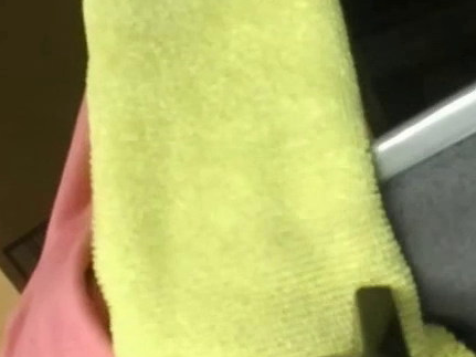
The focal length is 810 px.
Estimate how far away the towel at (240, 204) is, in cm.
18.1
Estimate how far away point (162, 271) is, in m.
0.175
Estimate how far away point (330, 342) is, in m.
0.167
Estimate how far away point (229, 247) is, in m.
0.171
